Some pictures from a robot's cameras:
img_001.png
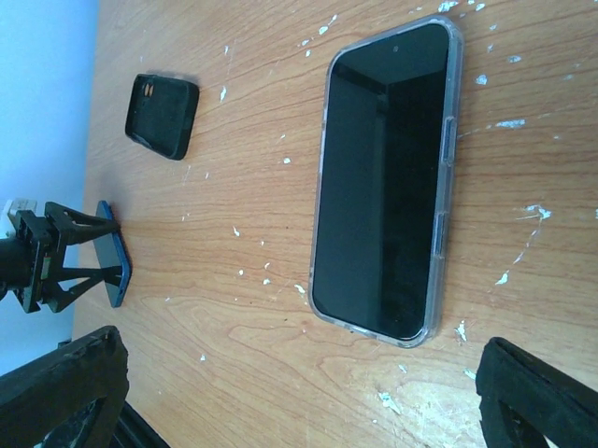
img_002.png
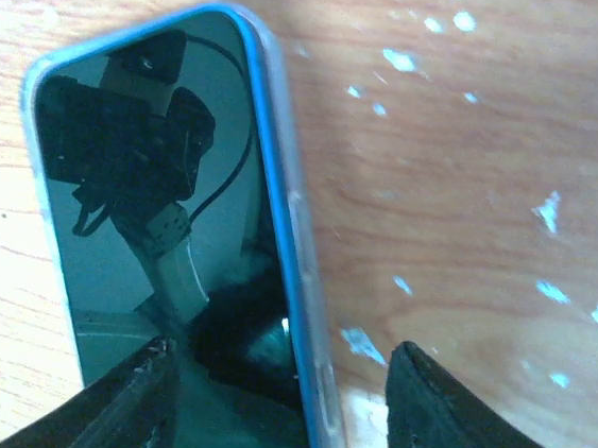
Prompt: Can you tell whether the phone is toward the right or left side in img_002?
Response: left

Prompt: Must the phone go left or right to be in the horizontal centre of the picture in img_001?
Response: left

